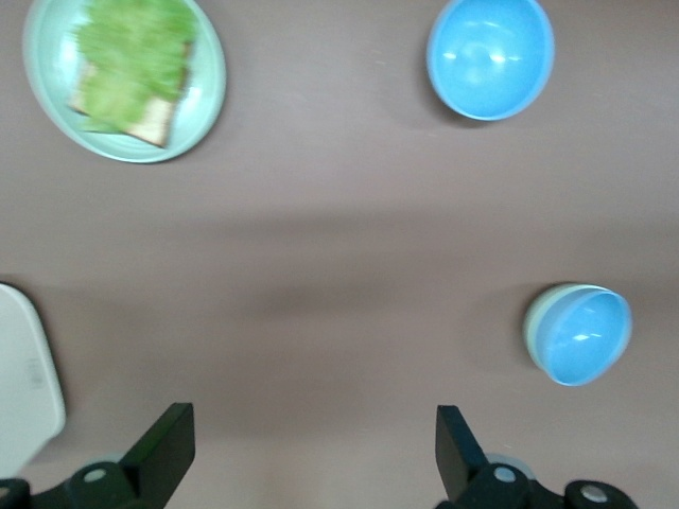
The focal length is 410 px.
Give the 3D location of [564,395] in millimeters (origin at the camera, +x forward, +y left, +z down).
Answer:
(623, -339, 208)

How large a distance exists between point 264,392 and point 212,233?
9.32 inches

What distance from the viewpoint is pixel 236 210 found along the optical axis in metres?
0.513

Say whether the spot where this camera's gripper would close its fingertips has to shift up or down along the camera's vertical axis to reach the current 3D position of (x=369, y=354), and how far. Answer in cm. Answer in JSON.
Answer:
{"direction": "down", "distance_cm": 7.2}

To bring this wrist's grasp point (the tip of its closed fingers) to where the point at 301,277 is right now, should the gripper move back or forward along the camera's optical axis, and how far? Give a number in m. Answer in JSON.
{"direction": "forward", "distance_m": 0.375}

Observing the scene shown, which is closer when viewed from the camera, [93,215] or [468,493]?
[468,493]

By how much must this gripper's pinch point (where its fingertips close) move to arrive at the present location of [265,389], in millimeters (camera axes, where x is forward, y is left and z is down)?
(417, 99, 123)

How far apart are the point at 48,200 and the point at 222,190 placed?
21.0 centimetres

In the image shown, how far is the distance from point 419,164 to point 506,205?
130mm

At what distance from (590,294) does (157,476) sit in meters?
0.535

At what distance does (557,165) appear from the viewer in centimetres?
52.8

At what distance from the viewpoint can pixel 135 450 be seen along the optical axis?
11.6 centimetres

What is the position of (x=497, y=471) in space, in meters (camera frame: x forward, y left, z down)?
(0.106, -0.040, 0.055)

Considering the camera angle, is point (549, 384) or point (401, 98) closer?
point (401, 98)

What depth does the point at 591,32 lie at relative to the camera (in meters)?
0.489

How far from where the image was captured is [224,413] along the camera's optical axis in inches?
23.11

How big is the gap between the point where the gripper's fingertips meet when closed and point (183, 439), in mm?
51

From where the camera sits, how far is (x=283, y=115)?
0.489 m

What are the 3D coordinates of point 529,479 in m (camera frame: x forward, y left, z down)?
(0.104, -0.048, 0.056)

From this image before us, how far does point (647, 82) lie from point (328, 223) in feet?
1.428

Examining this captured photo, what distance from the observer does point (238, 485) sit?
2.038 feet

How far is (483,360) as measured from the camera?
596 millimetres

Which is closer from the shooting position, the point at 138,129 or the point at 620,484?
the point at 138,129

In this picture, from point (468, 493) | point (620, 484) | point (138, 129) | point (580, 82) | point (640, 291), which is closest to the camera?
point (468, 493)

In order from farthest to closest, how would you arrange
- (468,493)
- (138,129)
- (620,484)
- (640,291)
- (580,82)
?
(620,484) > (640,291) > (580,82) > (138,129) > (468,493)

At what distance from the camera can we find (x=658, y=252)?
1.877 ft

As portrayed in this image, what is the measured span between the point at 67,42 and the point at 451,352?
23.78 inches
